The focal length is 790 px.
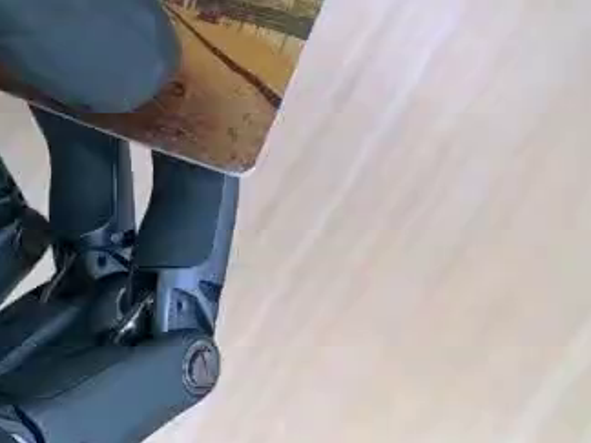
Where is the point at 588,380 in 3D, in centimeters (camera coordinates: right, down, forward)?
(10.9, 6.0, 32.8)

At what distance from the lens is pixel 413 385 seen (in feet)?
0.958

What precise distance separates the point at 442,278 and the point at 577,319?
0.065 m

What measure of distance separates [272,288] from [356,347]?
0.040 meters

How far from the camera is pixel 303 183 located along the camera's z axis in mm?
253

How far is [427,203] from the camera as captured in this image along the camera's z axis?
275 millimetres

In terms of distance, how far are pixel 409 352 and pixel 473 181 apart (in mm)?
63

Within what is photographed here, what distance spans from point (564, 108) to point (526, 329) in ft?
0.265

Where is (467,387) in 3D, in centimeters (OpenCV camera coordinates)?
(6.0, 5.9, 30.3)

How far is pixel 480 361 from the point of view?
0.302 metres

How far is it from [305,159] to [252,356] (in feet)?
0.217

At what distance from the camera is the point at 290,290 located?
0.261 metres

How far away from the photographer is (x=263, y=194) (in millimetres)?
248

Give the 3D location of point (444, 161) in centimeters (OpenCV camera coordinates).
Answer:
(4.8, -2.0, 27.4)

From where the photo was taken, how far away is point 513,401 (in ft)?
1.030

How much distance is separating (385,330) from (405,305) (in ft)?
0.036

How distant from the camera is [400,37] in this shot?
255mm

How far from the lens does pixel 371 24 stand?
0.819 ft
